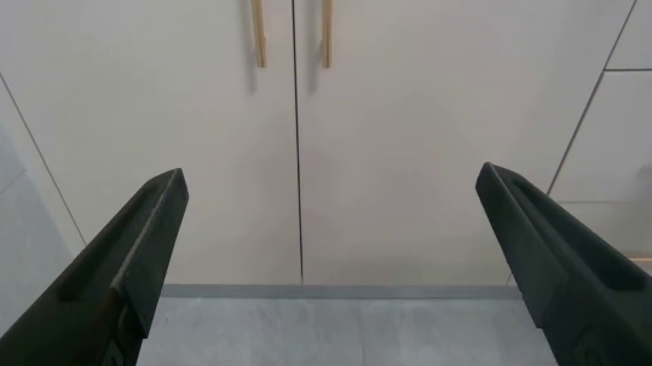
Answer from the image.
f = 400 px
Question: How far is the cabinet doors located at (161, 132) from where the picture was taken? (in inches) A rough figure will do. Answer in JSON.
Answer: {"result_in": 23}

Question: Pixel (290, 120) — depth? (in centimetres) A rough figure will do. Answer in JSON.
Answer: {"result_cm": 57}

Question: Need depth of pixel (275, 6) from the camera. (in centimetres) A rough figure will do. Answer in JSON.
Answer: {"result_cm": 48}

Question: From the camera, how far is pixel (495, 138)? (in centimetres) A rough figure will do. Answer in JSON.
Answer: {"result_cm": 60}

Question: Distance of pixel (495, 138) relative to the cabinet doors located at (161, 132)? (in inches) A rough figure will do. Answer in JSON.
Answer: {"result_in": 20}

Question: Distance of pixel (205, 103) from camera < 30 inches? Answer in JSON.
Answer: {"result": true}

